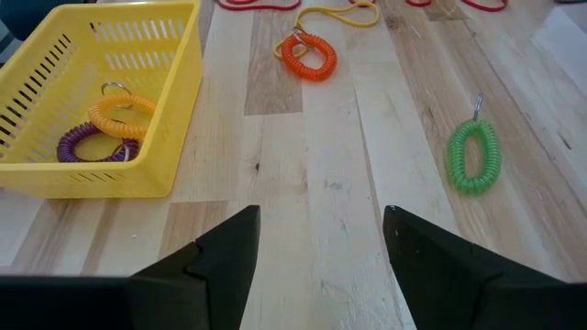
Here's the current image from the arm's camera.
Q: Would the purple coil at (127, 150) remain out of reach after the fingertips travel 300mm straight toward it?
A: nope
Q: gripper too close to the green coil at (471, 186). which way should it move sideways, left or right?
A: left
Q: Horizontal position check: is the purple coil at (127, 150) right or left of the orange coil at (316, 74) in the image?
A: left
